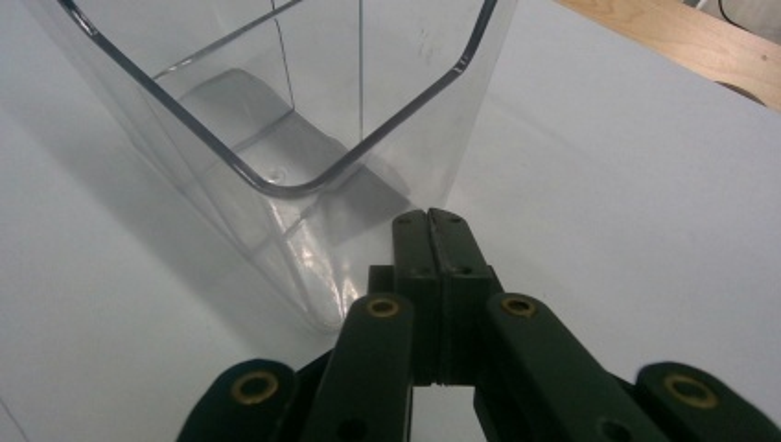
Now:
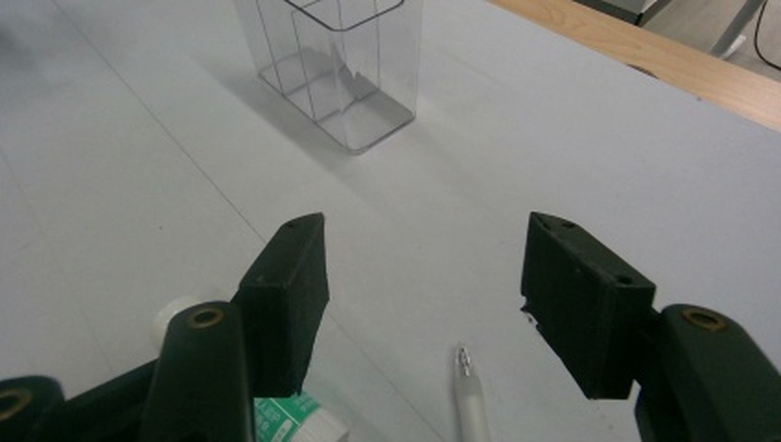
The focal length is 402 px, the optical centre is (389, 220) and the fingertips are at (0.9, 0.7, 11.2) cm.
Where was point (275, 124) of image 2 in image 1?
[165, 256]
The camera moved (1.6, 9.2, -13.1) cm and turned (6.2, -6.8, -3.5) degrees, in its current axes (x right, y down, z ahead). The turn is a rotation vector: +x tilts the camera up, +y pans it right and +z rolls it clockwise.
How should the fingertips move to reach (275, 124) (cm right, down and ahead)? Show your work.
Same point in image 1: (165, 256)
Lens distortion: small
With the camera's turn undone = (165, 256) rotated by (-6.2, 6.8, 3.5) degrees = (218, 285)
Parallax in y = 285 − 124 = 161 px
Pixels from centre = 285 − 220 = 65 px
Depth = (focal length × move down − pixels from centre × move ahead) ÷ parallax = (402 × 9.2 − 65 × (-13.1)) ÷ 161 = (3698.4 − (-851.5)) ÷ 161 = 4549.9 ÷ 161 = 28.3 cm
Right of the camera = (x − centre x) × depth ÷ focal length = (275 − 389) × 28.3 ÷ 402 = -8.0 cm
Down from the camera = (y − centre y) × depth ÷ focal length = (124 − 220) × 28.3 ÷ 402 = -6.8 cm
Offset = (right, down, depth) − fingertips = (-8.0, -6.8, 28.3) − (0.9, 0.7, 11.2) = (-8.9, -7.5, 17.1) cm
Between the fingers? no
